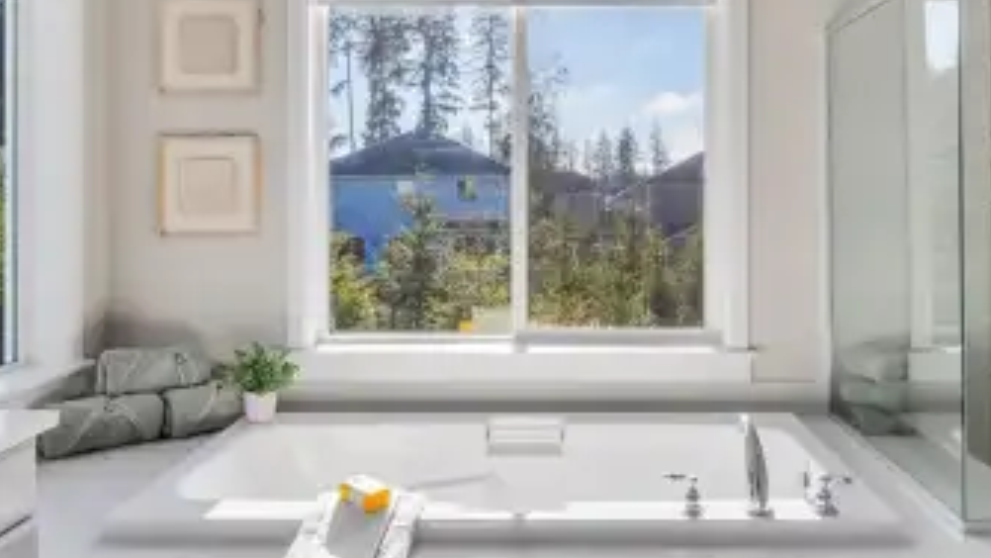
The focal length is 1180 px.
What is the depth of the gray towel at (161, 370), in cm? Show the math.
Edge pixels: (96, 372), (212, 366)
Physical span ≈ 34.6 cm
Span in the image = √((212 - 96)² + (372 - 366)²) = 116 px
Distance from the camera = focal length · physical span / span in the image = 1180 · 34.6 / 116 = 352.0 cm
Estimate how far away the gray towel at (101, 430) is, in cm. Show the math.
Edge pixels: (39, 439), (164, 415)
Physical span ≈ 36.3 cm
Span in the image = √((164 - 39)² + (439 - 415)²) = 127 px
Distance from the camera = focal length · physical span / span in the image = 1180 · 36.3 / 127 = 337.3 cm
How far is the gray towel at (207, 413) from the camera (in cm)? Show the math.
Edge pixels: (164, 417), (243, 402)
Physical span ≈ 23.8 cm
Span in the image = √((243 - 164)² + (417 - 402)²) = 80 px
Distance from the camera = focal length · physical span / span in the image = 1180 · 23.8 / 80 = 351.1 cm
